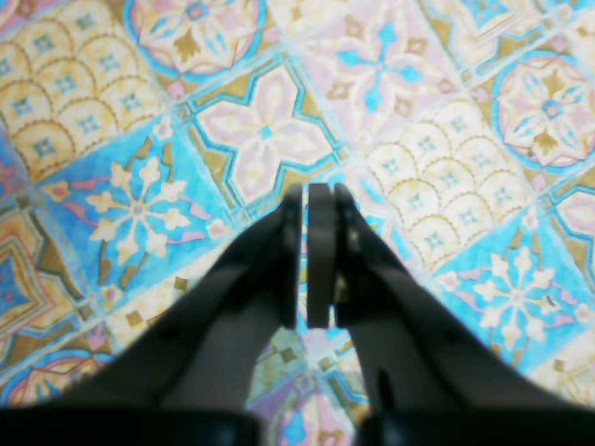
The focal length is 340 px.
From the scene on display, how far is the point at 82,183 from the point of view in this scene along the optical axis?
215 millimetres

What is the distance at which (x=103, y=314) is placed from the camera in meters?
0.207

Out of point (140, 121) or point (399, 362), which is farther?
point (140, 121)

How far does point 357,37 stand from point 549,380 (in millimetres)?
259

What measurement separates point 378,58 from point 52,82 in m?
0.207

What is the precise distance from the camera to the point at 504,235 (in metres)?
0.217

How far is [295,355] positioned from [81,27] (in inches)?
9.71

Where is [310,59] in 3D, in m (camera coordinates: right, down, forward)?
(0.009, -0.108, 0.224)

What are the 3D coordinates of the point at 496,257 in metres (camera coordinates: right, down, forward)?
(0.131, 0.023, 0.215)

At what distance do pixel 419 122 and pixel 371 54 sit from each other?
2.20 inches

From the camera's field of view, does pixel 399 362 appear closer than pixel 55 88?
Yes

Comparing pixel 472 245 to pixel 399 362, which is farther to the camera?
pixel 472 245

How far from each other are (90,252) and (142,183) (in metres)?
0.051

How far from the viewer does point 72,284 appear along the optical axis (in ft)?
0.685

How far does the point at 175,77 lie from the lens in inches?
8.72

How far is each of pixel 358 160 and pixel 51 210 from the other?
7.51 inches

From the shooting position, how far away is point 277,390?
0.672 feet

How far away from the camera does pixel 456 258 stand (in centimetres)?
21.4

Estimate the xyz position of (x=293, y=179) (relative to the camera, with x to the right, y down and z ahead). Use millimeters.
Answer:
(-2, -27, 215)

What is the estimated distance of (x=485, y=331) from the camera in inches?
8.26

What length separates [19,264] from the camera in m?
0.210
